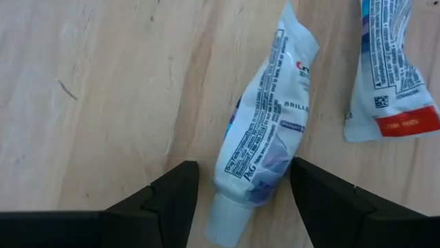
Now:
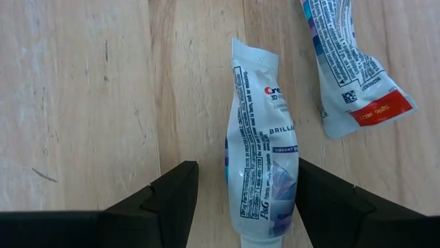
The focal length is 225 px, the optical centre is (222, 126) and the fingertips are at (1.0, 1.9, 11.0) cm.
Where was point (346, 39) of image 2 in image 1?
[397, 43]
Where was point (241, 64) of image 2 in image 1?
[285, 29]
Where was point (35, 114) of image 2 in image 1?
[77, 31]
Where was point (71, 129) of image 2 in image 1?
[105, 55]
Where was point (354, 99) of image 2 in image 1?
[385, 105]
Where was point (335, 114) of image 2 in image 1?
[360, 117]
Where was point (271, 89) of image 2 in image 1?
[303, 66]
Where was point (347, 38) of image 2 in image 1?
[398, 42]
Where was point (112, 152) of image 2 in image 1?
[136, 88]
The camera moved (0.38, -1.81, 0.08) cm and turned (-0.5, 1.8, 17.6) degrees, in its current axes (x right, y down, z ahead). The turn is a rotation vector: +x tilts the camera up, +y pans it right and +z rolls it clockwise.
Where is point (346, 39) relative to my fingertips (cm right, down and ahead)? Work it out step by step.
Same point in image 1: (397, 43)
Lens distortion: small
Corrected for the turn = (397, 43) rotated by (0.5, -1.8, -17.6) degrees = (354, -5)
Parallax in y = -5 - 39 = -44 px
Pixels from centre = -5 - 126 = -131 px
Depth = (focal length * move down - pixels from centre * move ahead) / parallax = (225 * (-1.81) - (-131) * 0.08) / (-44) = (-407.25 - (-10.48)) / (-44) = -396.77 / (-44) = 9.0 cm
Right of the camera = (x - centre x) * depth / focal length = (346 - 222) * 9.0 / 225 = 5.0 cm
Down from the camera = (y - centre y) * depth / focal length = (39 - 126) * 9.0 / 225 = -3.5 cm
From the fingertips = (right, down, depth) - fingertips = (5.0, -3.5, 9.0) - (1.0, 1.9, 11.0) = (4.0, -5.4, -2.0) cm
Would closing now pinch that exact spot? no
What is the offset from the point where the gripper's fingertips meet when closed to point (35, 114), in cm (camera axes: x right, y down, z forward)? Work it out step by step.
Same point in image 1: (77, 31)
Lens distortion: small
Corrected for the turn = (77, 31) rotated by (0.5, -1.8, -17.6) degrees = (43, 77)
Parallax in y = 77 - 114 = -37 px
Pixels from centre = 77 - 126 = -49 px
Depth = (focal length * move down - pixels from centre * move ahead) / parallax = (225 * (-1.81) - (-49) * 0.08) / (-37) = (-407.25 - (-3.92)) / (-37) = -403.33 / (-37) = 10.9 cm
Right of the camera = (x - centre x) * depth / focal length = (35 - 222) * 10.9 / 225 = -9.1 cm
Down from the camera = (y - centre y) * depth / focal length = (114 - 126) * 10.9 / 225 = -0.6 cm
From the fingertips = (right, down, depth) - fingertips = (-9.1, -0.6, 10.9) - (1.0, 1.9, 11.0) = (-10.1, -2.5, -0.1) cm
Would closing now pinch that exact spot? no
